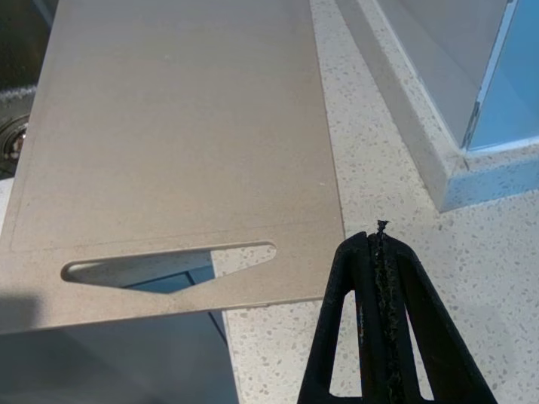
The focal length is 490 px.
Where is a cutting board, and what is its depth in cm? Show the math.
Position in the image: (176, 164)
Opposite edges: (19, 165), (327, 132)
Span in pixels = √((327 − 19)² + (165 − 132)²) = 310 px
True span ≈ 25.9 cm
Distance = focal length × true span / span in pixels = 490 × 25.9 / 310 = 40.9 cm
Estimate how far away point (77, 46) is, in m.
0.466
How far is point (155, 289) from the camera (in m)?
0.368
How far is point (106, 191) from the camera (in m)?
0.387
